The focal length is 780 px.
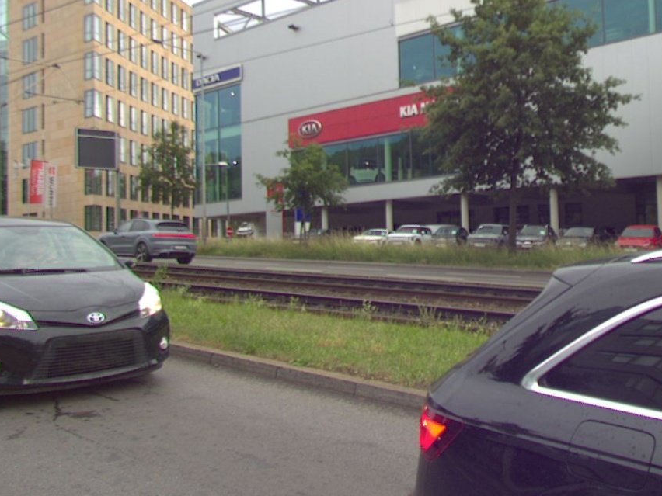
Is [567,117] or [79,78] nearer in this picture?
[567,117]

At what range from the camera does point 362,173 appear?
6486 cm

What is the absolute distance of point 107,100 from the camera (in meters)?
76.8

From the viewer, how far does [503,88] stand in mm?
26166

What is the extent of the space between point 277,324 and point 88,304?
3267 millimetres

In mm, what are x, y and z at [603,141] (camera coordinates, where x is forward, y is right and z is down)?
(30971, 11350, -4299)

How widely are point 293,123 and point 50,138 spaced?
3488 cm

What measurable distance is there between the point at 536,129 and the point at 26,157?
6709 cm

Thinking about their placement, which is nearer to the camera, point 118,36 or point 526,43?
point 526,43

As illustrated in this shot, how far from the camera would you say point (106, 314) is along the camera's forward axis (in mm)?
7065

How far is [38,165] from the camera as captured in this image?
75.6 meters

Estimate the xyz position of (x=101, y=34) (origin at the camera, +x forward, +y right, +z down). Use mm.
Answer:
(75653, -21085, -19477)

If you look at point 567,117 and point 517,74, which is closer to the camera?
point 517,74

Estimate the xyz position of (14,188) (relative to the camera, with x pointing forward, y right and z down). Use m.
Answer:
(84.81, -31.69, -6.13)

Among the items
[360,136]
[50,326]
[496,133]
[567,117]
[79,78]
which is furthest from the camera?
[79,78]

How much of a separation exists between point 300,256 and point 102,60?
46110 mm

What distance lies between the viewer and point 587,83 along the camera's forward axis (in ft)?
100.0

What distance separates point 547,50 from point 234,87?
35518mm

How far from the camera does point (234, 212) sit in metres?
59.7

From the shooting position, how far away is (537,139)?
2746 centimetres

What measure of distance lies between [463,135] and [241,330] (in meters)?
22.5

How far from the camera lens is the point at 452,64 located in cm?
2922

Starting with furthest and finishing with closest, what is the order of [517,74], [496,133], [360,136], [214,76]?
[214,76]
[360,136]
[496,133]
[517,74]
